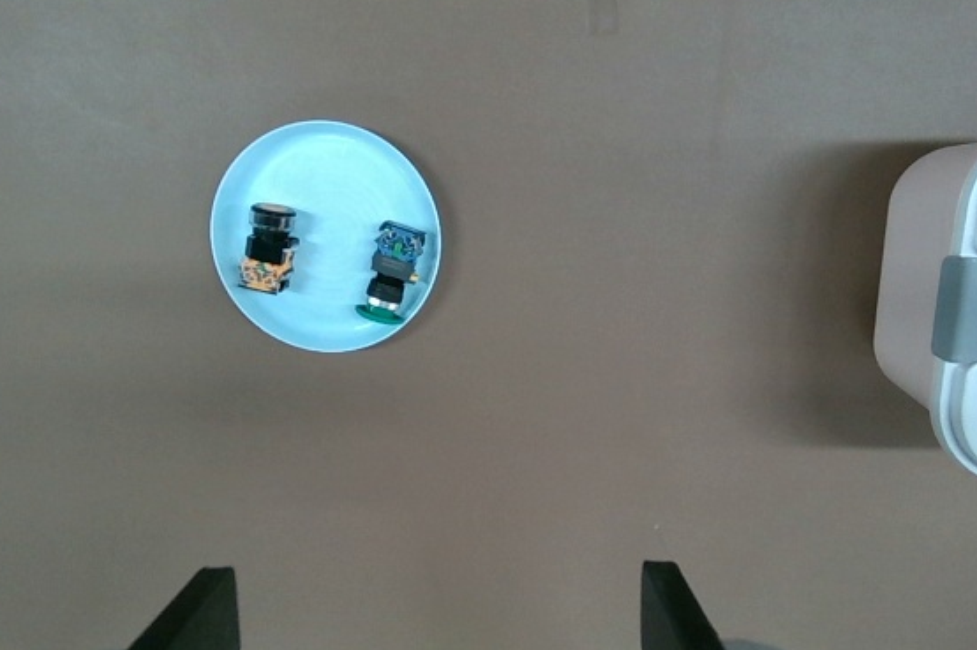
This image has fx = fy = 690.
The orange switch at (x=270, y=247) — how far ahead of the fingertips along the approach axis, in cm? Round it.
38

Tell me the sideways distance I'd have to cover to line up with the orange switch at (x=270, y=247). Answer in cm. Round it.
left 16

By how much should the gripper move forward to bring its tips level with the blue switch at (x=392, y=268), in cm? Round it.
38

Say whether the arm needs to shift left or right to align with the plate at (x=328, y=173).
left

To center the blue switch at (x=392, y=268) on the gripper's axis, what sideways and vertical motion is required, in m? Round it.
left 0.06 / up 0.07

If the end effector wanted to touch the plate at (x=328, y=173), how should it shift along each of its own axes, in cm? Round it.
left 12 / up 14 / forward 40

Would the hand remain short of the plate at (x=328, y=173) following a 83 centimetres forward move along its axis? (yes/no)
no

